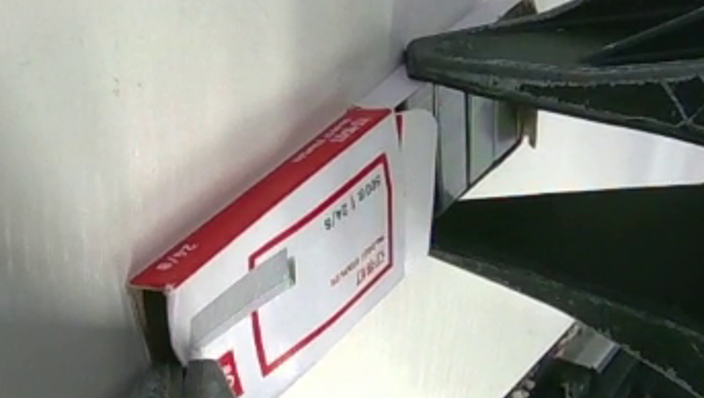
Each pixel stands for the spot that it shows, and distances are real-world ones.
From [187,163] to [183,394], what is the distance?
39mm

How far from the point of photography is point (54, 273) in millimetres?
120

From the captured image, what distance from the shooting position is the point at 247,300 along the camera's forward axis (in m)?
0.149

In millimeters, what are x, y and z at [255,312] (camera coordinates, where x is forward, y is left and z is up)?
(151, 17, -20)

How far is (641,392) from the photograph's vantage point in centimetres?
49.1

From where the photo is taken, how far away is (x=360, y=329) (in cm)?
21.2

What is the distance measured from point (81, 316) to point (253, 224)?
0.034 meters

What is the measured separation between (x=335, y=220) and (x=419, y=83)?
0.140ft

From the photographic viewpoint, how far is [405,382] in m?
0.245

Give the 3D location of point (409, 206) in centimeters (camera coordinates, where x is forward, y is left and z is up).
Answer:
(19.2, -1.1, -0.2)

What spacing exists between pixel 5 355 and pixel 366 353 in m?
0.116

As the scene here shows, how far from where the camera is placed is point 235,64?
0.147 m

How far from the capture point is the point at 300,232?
0.519 ft

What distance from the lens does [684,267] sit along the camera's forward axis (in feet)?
0.628

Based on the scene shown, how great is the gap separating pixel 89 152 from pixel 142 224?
0.057 ft

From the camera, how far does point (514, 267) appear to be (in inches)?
7.64

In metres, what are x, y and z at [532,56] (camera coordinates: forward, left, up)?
(0.181, -0.033, 0.027)
